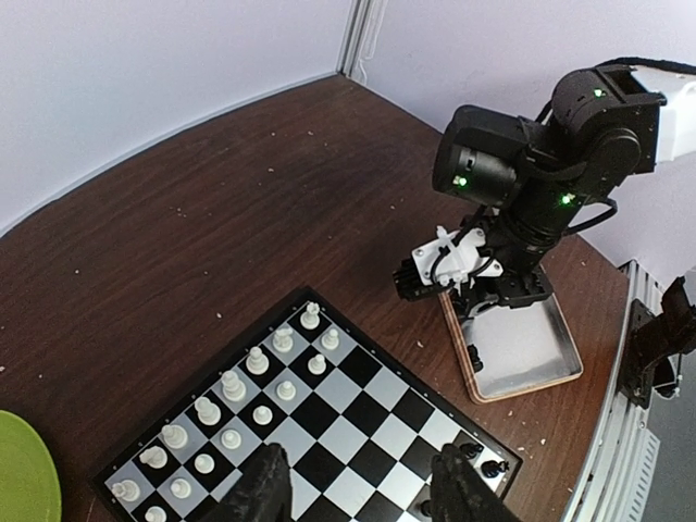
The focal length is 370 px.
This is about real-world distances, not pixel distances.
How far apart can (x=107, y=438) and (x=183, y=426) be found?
79 mm

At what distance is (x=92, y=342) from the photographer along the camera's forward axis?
0.29 m

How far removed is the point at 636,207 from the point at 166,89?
31.76 inches

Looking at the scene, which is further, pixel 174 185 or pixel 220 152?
pixel 220 152

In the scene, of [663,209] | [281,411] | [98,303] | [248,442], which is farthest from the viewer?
[663,209]

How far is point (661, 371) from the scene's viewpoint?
1.419ft

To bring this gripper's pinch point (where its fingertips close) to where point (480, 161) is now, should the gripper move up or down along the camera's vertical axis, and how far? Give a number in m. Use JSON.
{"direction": "up", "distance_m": 0.131}

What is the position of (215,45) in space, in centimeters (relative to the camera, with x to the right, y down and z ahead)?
(-21.6, -34.5, 45.6)

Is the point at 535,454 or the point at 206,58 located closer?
the point at 535,454

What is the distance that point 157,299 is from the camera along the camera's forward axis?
333mm

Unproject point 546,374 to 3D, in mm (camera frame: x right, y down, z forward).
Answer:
(224, 122, 385)

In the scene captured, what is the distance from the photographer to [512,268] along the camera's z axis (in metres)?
0.31

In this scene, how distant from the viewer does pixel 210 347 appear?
1.053ft

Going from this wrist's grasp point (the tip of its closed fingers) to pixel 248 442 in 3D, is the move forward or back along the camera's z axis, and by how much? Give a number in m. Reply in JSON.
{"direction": "forward", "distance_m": 0.173}

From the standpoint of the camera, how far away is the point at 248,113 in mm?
542

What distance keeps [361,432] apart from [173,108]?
1.689 ft

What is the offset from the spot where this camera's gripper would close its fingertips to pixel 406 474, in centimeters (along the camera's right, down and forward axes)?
(4.0, 12.0, 18.5)

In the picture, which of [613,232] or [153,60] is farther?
[613,232]

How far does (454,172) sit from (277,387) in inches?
8.80

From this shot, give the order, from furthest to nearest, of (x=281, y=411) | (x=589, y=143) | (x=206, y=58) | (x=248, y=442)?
(x=206, y=58), (x=281, y=411), (x=248, y=442), (x=589, y=143)

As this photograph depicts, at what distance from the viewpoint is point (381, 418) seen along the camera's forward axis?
0.30 metres

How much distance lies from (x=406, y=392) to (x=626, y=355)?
361 mm

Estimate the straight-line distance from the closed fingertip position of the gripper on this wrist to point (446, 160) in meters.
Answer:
0.21

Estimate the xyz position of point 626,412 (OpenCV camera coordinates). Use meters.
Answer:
(0.363, 0.190, 0.379)

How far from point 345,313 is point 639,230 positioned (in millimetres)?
582

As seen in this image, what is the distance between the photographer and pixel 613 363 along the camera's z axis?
0.42m

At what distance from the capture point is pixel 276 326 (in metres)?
0.33
